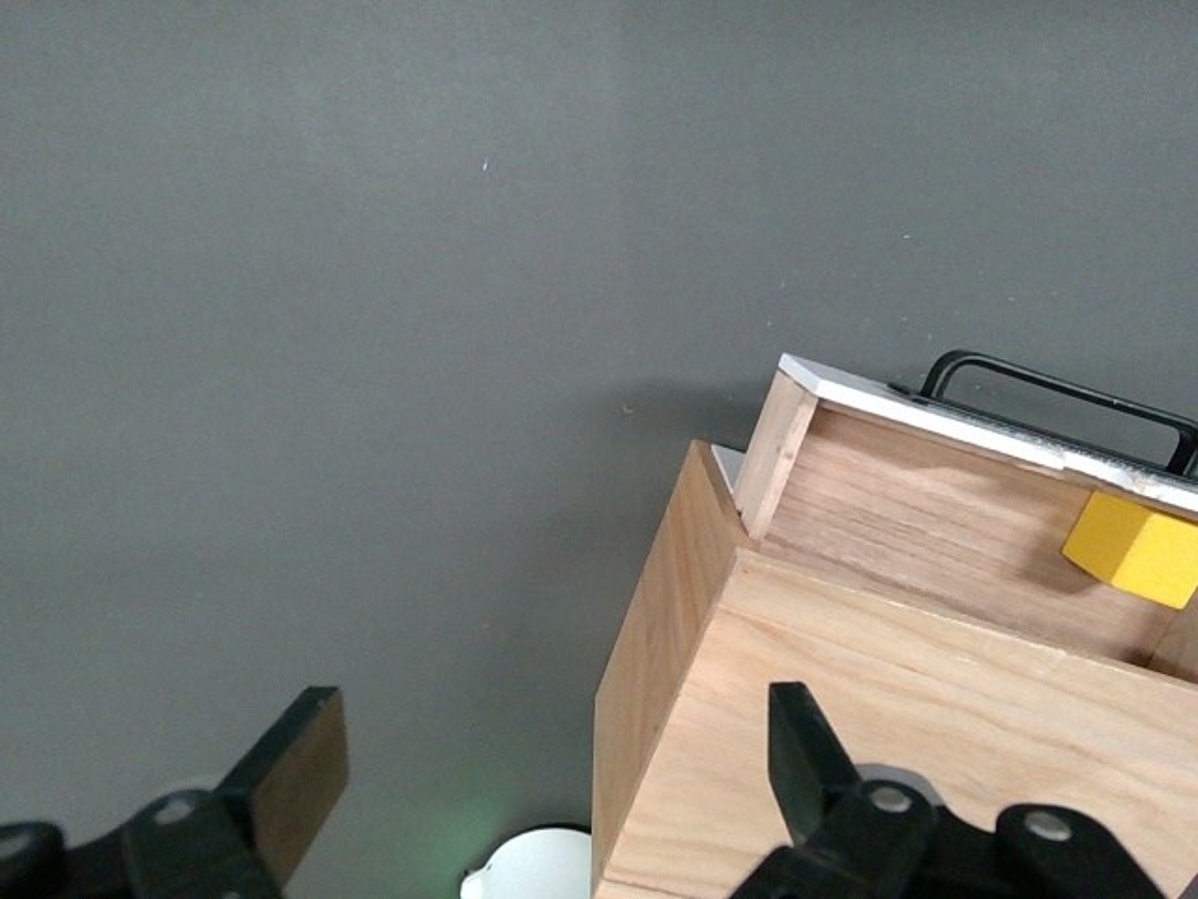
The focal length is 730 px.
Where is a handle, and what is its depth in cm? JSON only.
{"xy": [949, 364], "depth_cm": 39.5}
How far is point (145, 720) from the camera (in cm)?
65.4
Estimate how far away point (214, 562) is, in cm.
60.5
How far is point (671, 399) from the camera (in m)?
0.563
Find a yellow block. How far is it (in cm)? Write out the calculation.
Location: (1133, 547)
Edge pixels: (1123, 588), (1149, 510)
Size in pixels = √((1149 − 1123)² + (588 − 510)²) = 82 px
Physical size ≈ 4.7 cm
Depth = focal length × physical size / size in pixels = 730 × 4.7 / 82 = 41.8 cm
